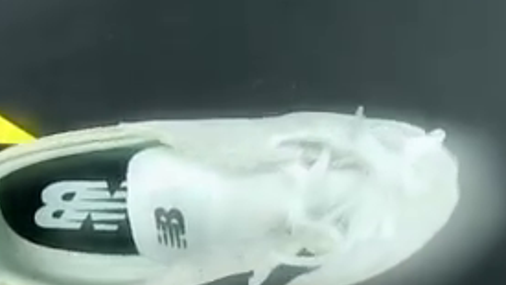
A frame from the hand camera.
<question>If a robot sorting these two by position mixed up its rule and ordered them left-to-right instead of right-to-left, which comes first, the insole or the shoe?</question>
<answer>The insole.</answer>
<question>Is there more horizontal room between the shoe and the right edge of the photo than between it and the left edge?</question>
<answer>Yes.</answer>
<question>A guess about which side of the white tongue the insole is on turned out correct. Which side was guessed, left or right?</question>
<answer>Left.</answer>
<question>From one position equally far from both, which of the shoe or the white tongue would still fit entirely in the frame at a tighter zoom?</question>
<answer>The white tongue.</answer>
